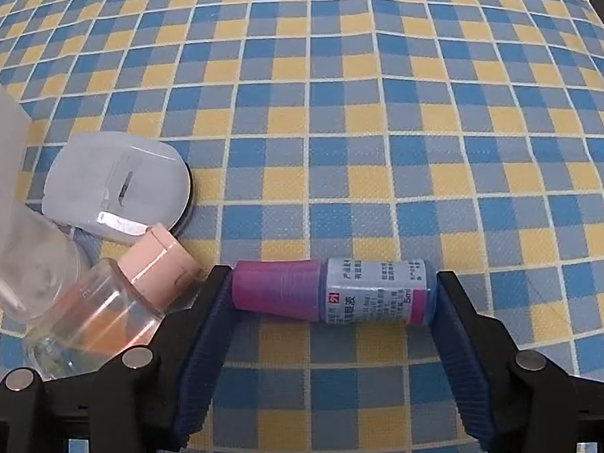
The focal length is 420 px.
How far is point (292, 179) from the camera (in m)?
0.13
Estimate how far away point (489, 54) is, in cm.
16.0
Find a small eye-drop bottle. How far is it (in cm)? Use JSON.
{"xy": [336, 289], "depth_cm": 10.3}
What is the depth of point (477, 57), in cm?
15.9
